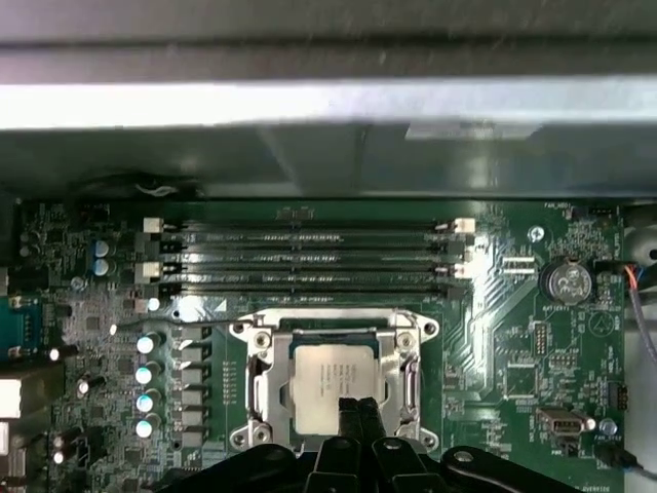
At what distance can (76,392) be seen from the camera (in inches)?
8.00

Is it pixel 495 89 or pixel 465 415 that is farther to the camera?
pixel 465 415

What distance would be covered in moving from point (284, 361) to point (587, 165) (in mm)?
143

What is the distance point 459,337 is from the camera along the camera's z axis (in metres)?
0.199

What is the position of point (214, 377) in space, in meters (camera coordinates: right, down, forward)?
(-0.056, 0.062, 0.202)

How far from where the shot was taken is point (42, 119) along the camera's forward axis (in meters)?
0.054

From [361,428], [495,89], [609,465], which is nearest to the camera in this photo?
[495,89]

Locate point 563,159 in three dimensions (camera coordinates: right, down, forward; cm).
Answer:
(7.1, -2.8, 12.2)

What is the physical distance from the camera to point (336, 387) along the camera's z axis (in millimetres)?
192

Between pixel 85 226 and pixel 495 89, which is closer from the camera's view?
pixel 495 89

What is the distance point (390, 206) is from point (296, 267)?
0.055 m

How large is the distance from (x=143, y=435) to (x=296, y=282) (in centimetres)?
10.4

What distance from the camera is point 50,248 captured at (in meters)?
0.204

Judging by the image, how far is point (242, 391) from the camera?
0.201m

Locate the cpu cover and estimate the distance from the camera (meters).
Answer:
(270, 375), 0.188 meters

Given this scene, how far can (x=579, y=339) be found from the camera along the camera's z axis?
19.8 cm

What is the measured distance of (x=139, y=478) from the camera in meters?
0.203

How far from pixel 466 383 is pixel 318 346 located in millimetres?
75
